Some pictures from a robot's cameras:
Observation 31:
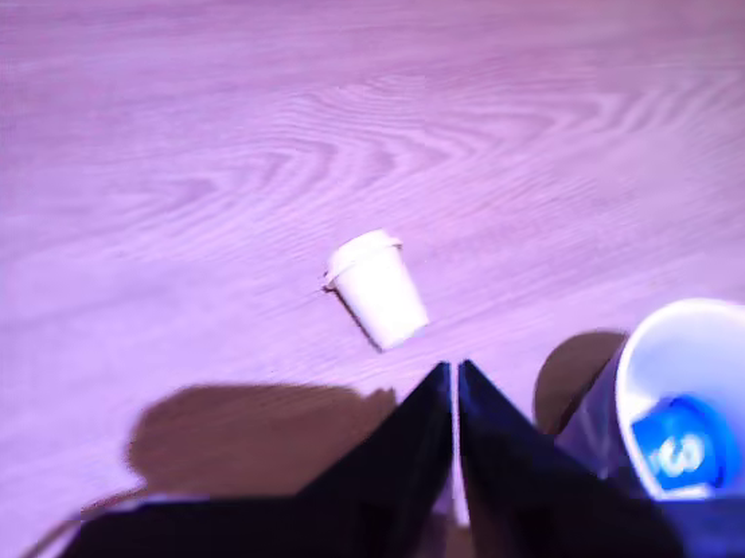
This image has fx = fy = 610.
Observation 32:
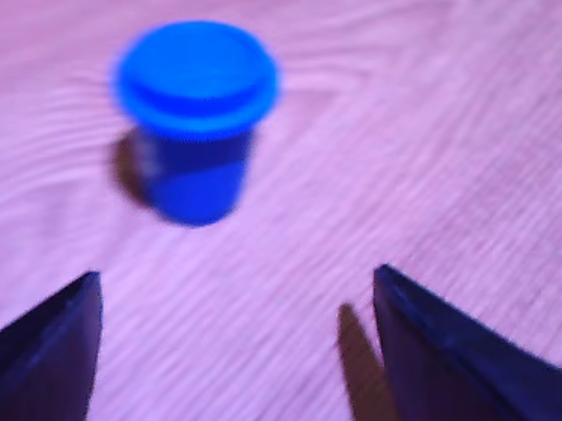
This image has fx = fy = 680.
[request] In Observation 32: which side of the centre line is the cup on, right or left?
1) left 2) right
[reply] 1
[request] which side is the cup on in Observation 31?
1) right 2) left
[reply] 1
